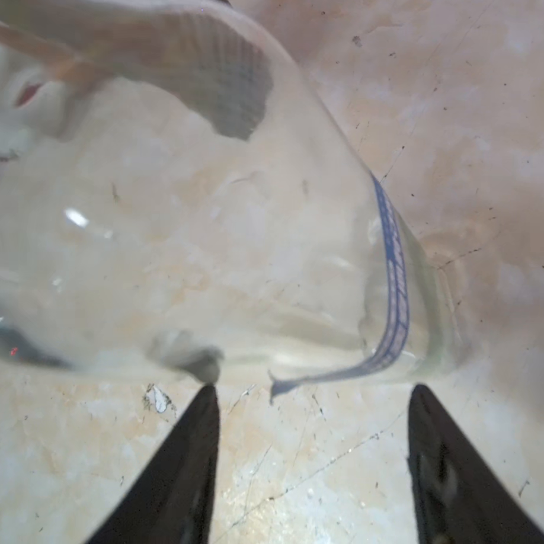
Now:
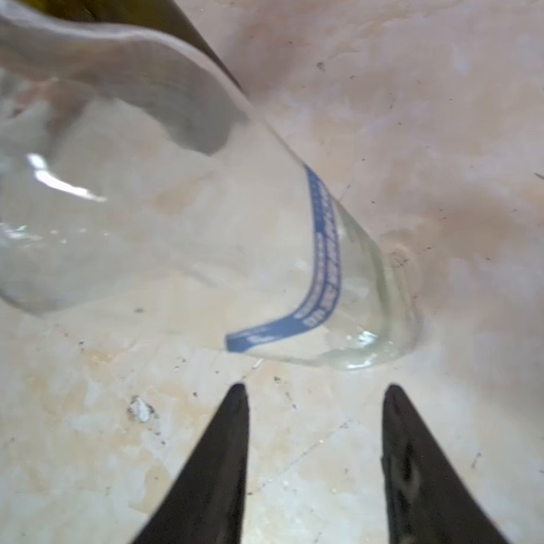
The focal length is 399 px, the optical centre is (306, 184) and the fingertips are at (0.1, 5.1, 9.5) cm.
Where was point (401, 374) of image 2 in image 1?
[441, 387]
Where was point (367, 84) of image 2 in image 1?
[408, 63]
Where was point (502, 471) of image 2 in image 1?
out of view
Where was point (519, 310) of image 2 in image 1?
out of view
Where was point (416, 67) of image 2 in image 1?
[466, 46]
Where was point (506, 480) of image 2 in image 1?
out of view
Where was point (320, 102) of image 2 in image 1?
[355, 81]
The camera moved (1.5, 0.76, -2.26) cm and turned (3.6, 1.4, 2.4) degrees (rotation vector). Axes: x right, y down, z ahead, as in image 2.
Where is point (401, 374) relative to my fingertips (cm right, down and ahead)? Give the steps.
Match in image 1: (441, 387)
Lens distortion: small
Corrected for the turn = (441, 387) rotated by (-3.6, -1.4, -2.4) degrees = (444, 412)
Disparity in x = 444 − 401 = 43 px
Pixels from centre = 444 − 306 = 138 px
Depth = (focal length × move right − pixels from centre × move ahead) ÷ disparity = (399 × 1.5 − 138 × (-2.26)) ÷ 43 = (598.5 − (-311.88)) ÷ 43 = 910.38 ÷ 43 = 21.2 cm
Right of the camera ≈ 5.0 cm
Down from the camera ≈ 9.4 cm
From the fingertips = (right, down, depth) − fingertips = (5.0, 9.4, 21.2) − (0.1, 5.1, 9.5) = (4.9, 4.3, 11.7) cm
Between the fingers? no
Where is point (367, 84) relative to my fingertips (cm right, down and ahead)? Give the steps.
Match in image 1: (408, 63)
Lens distortion: small
Corrected for the turn = (408, 63) rotated by (-3.6, -1.4, -2.4) degrees = (392, 87)
Disparity in x = 392 − 367 = 25 px
Pixels from centre = 392 − 306 = 86 px
Depth = (focal length × move right − pixels from centre × move ahead) ÷ disparity = (399 × 1.5 − 86 × (-2.26)) ÷ 25 = (598.5 − (-194.36)) ÷ 25 = 792.86 ÷ 25 = 31.7 cm
Right of the camera ≈ 4.8 cm
Down from the camera ≈ -7.4 cm
From the fingertips = (right, down, depth) − fingertips = (4.8, -7.4, 31.7) − (0.1, 5.1, 9.5) = (4.7, -12.5, 22.2) cm
Between the fingers? no
